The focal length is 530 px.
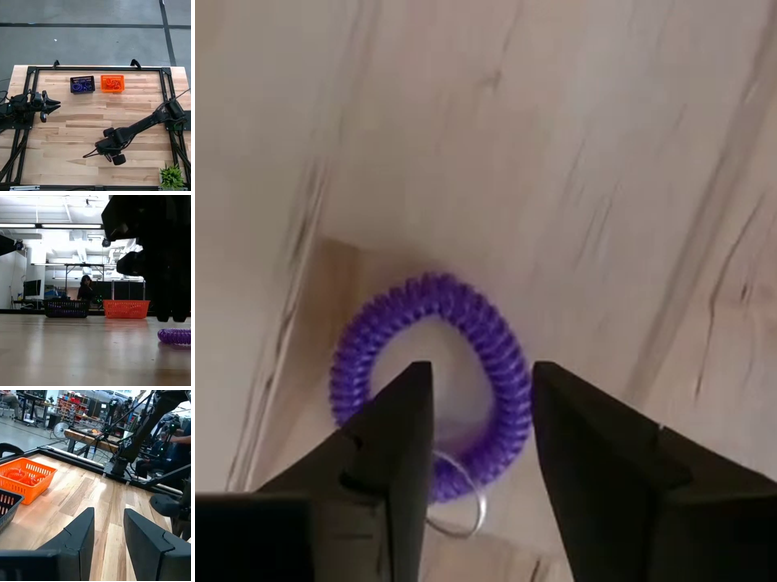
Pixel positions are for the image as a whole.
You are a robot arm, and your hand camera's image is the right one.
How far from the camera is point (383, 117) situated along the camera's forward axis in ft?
0.373

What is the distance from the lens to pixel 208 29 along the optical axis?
0.109 metres

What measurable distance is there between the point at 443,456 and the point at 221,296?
66 mm

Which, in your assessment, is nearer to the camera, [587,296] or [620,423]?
[620,423]

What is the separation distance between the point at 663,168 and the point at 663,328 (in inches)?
1.42

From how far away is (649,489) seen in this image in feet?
0.200

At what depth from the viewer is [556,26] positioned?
0.363 ft

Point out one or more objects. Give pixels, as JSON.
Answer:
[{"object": "purple spring keychain", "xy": [434, 370]}]

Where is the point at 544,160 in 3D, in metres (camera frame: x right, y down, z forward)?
(0.013, -0.028, 0.116)

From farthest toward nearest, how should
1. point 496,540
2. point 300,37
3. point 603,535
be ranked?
1. point 496,540
2. point 300,37
3. point 603,535

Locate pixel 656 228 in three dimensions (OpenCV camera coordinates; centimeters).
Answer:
(3.7, -1.4, 12.0)

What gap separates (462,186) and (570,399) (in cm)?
5.5

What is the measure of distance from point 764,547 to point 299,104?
4.42 inches

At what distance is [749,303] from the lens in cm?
12.3

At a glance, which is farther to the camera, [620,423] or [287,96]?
[287,96]

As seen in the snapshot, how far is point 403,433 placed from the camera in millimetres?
71

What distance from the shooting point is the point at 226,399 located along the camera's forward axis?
0.417 ft

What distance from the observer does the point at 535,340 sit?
125 millimetres
